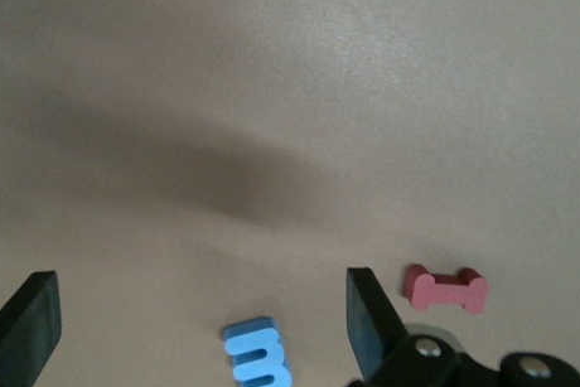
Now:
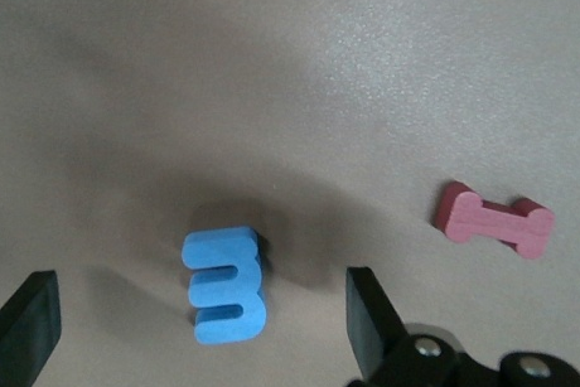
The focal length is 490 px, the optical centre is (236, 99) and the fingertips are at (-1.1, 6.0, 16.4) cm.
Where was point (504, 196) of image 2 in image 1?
[453, 268]
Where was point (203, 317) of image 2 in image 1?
[246, 386]
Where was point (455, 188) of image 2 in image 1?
[415, 271]
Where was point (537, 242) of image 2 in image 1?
[479, 302]
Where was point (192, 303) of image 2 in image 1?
[236, 378]
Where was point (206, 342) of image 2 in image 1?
out of view
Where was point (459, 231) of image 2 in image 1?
[421, 301]
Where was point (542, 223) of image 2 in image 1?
[480, 289]
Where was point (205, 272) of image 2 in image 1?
[243, 356]
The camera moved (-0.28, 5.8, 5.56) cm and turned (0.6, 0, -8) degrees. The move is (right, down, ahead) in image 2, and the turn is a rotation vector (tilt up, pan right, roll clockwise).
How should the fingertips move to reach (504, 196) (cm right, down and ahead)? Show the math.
Match in image 1: (453, 268)
Lens distortion: small
Without the rotation = (453, 268) rotated by (-0.6, 0, 8) degrees = (428, 302)
Disparity in y = 302 − 196 = 106 px
Pixels from centre = 302 − 99 = 203 px
Depth = (focal length × move down − pixels from centre × move ahead) ÷ disparity = (490 × 5.8 − 203 × 5.56) ÷ 106 = (2842 − 1128.68) ÷ 106 = 1713.32 ÷ 106 = 16.2 cm
Right of the camera = (x − centre x) × depth ÷ focal length = (504 − 236) × 16.2 ÷ 490 = 8.9 cm
Down from the camera = (y − centre y) × depth ÷ focal length = (196 − 99) × 16.2 ÷ 490 = 3.2 cm
Offset = (right, down, depth) − fingertips = (8.9, 3.2, 16.2) − (-1.1, 6.0, 16.4) = (10.0, -2.8, -0.2) cm
Would the fingertips close on that exact spot? no
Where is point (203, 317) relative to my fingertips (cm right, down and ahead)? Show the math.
Match in image 1: (246, 386)
Lens distortion: small
Without the rotation = (246, 386) rotated by (-0.6, 0, 8) degrees = (205, 392)
Disparity in y = 392 − 317 = 75 px
Pixels from centre = 392 − 99 = 293 px
Depth = (focal length × move down − pixels from centre × move ahead) ÷ disparity = (490 × 5.8 − 293 × 5.56) ÷ 75 = (2842 − 1629.08) ÷ 75 = 1212.92 ÷ 75 = 16.2 cm
Right of the camera = (x − centre x) × depth ÷ focal length = (203 − 236) × 16.2 ÷ 490 = -1.1 cm
Down from the camera = (y − centre y) × depth ÷ focal length = (317 − 99) × 16.2 ÷ 490 = 7.2 cm
Offset = (right, down, depth) − fingertips = (-1.1, 7.2, 16.2) − (-1.1, 6.0, 16.4) = (0.0, 1.2, -0.2) cm
Would the fingertips close on that exact spot? maybe
